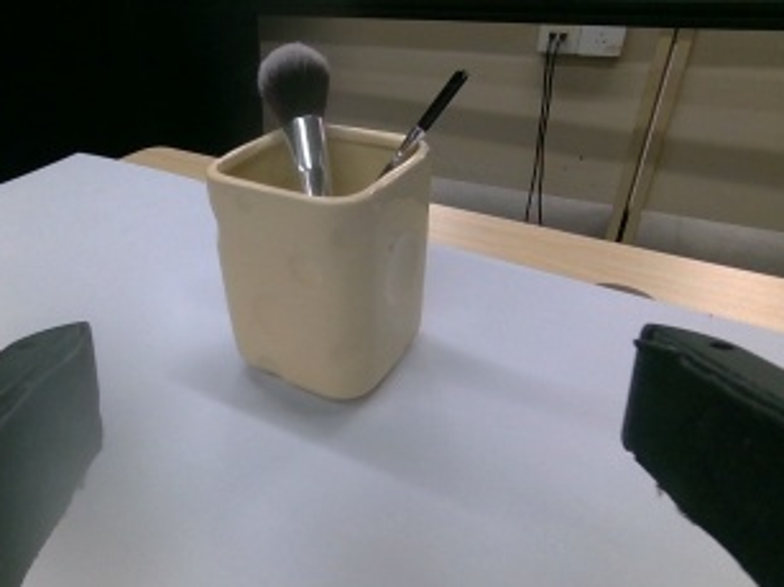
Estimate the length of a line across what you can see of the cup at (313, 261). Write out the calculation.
Real size ~ 9.4 cm
Edges: (220, 261), (422, 261)
Apparent size = 422 - 220 = 202 px
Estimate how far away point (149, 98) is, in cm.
151.5
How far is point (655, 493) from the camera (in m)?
0.219
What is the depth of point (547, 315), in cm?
31.7
